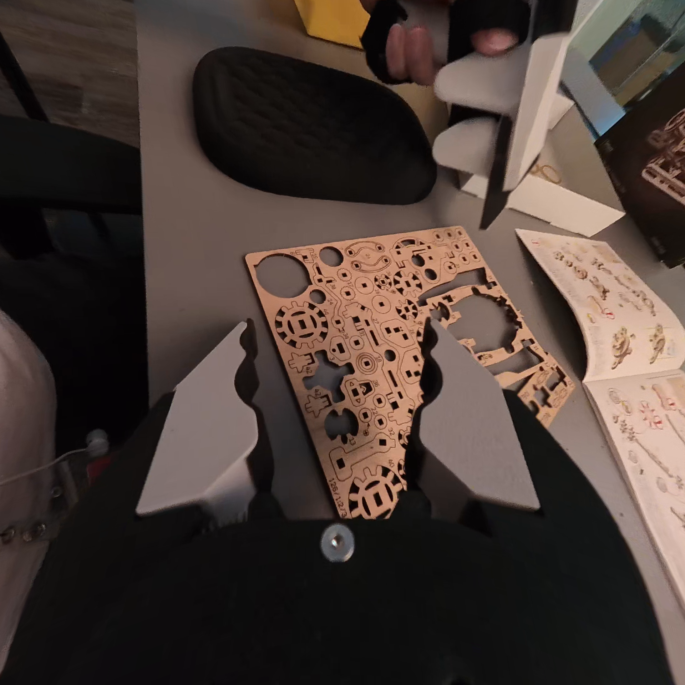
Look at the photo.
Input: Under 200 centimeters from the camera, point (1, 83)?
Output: Yes.
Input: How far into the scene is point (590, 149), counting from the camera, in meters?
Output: About 0.325 meters.
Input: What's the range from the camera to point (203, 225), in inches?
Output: About 6.6 inches.
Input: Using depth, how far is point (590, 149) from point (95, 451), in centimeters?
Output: About 55.3 centimeters.
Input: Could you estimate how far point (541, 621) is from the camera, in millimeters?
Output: About 42 millimeters.
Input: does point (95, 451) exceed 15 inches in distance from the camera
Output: No.
